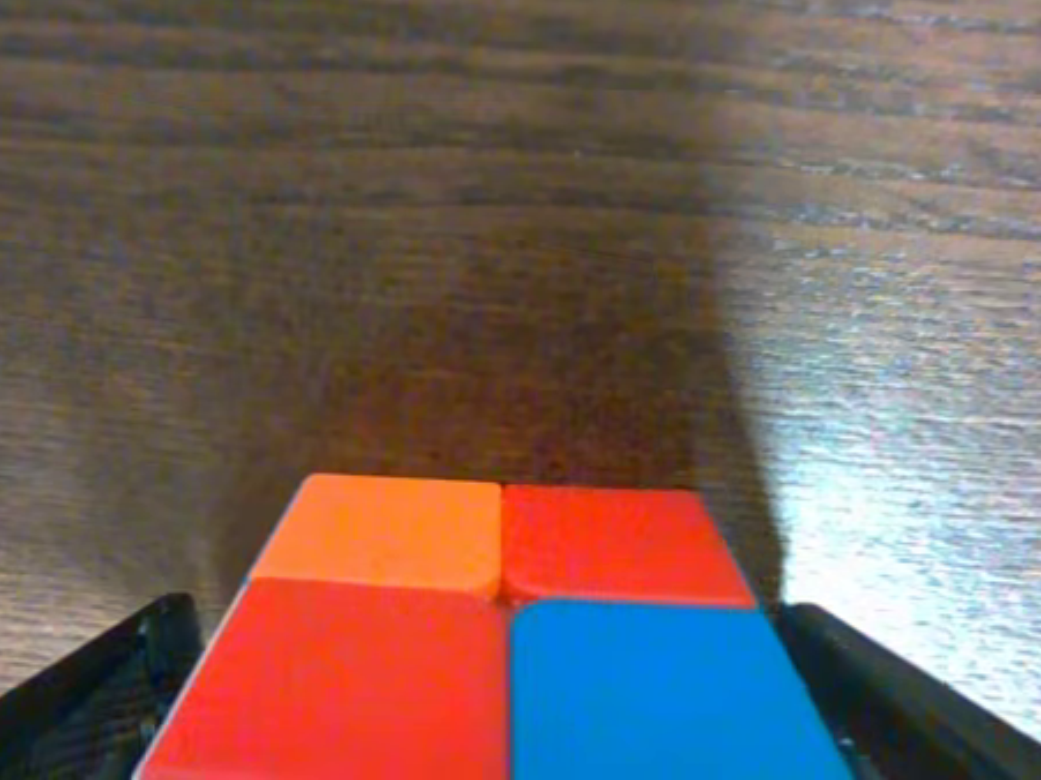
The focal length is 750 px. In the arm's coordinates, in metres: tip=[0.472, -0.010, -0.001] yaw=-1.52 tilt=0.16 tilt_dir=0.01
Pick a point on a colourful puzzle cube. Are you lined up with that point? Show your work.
Colourful puzzle cube: at (502, 640)
Going straight down, the gripper lands at: (492, 610)
Error right in the picture: about 0.001 m
Error up in the picture: about 0.019 m (measured parallel to the ground, though from here the point appears below the landing spot)
Picture right, in the arm's axes = (cos(yaw), sin(yaw)) = (cos(-1.52), sin(-1.52)) = (0.051, -0.999)
Picture up, in the arm's axes = (-sin(yaw), cos(yaw)) = (0.999, 0.051)
Move = error right * picture right + error up * picture up = 0.001 * (0.051, -0.999) + 0.019 * (0.999, 0.051) = (0.019, 0.000) m
New position = tip + move = (0.472, -0.010) + (0.019, 0.000) = (0.491, -0.010) m
Length of the move = sqrt(0.019^2 + 0.000^2) = 0.019 m
Lined up (within 0.02 m)? 0.019 < 0.02, so yes
